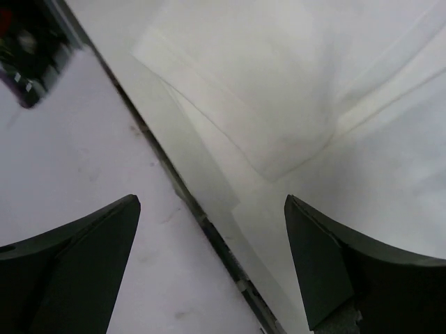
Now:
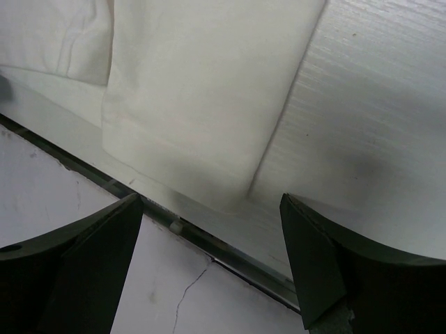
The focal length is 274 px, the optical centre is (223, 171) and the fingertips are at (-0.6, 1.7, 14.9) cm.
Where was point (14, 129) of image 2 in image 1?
[140, 125]
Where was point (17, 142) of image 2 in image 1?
[142, 144]
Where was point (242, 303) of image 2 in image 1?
out of view
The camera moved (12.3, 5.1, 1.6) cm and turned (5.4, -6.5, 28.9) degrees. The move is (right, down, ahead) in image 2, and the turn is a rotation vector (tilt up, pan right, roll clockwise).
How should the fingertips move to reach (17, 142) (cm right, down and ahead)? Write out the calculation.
Match in image 1: (142, 144)
Lens distortion: small
With the camera's turn undone = (142, 144) rotated by (-5.4, 6.5, -28.9) degrees = (177, 203)
Shift in x = 177 - 17 = 160 px
Pixels from centre = 177 - 223 = -46 px
Depth = (focal length * move right - pixels from centre * move ahead) / shift = (274 * 12.3 - (-46) * 1.6) / 160 = (3370.2 - (-73.6)) / 160 = 3443.8 / 160 = 21.5 cm
Right of the camera ~ -16.4 cm
Down from the camera ~ -2.3 cm
Offset = (right, down, depth) - fingertips = (-16.4, -2.3, 21.5) - (-0.6, 1.7, 14.9) = (-15.8, -4.0, 6.6) cm
Between the fingers? no
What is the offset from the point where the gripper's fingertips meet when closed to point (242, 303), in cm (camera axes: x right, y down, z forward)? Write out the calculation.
Match in image 1: out of view, so can't triangulate
Depth ~ 18.6 cm
Right of the camera = (x - centre x) * depth / focal length = (242 - 223) * 18.6 / 274 = 1.3 cm
Down from the camera = (y - centre y) * depth / focal length = (303 - 171) * 18.6 / 274 = 9.0 cm
Offset = (right, down, depth) - fingertips = (1.3, 9.0, 18.6) - (-0.6, 1.7, 14.9) = (1.9, 7.3, 3.7) cm
Between the fingers? no
